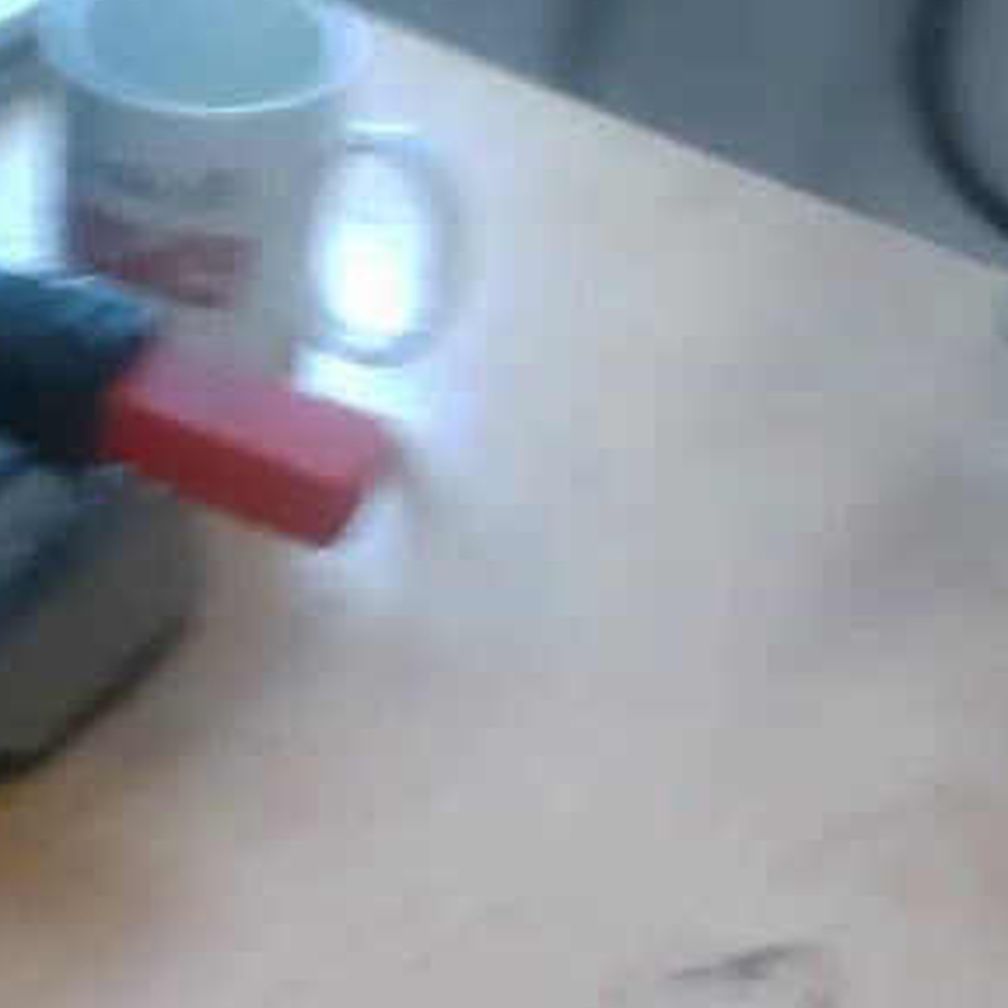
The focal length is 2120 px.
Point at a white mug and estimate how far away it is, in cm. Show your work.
Location: (204, 71)
Endpoints: (65, 183), (435, 150)
Size in pixels = √((435 - 65)² + (183 - 150)²) = 371 px
Real size ≈ 10.0 cm
Distance from the camera = focal length · real size / size in pixels = 2120 · 10.0 / 371 = 57.1 cm
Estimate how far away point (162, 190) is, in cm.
55.5
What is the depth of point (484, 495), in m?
0.58
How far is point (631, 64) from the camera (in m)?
1.50
